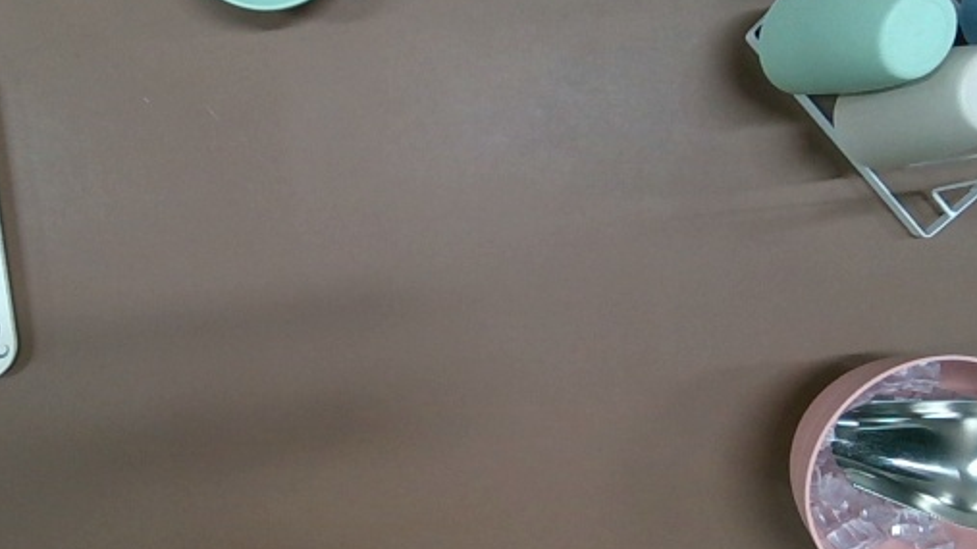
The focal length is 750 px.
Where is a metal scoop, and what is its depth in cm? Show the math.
Location: (964, 461)
Opposite edges: (939, 401), (939, 517)
Size in the image = 517 - 401 = 116 px
Actual size: about 9.1 cm
Depth = focal length * actual size / size in the image = 750 * 9.1 / 116 = 58.8 cm
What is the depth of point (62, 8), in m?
0.589
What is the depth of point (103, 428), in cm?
64.4
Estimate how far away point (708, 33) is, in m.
0.591
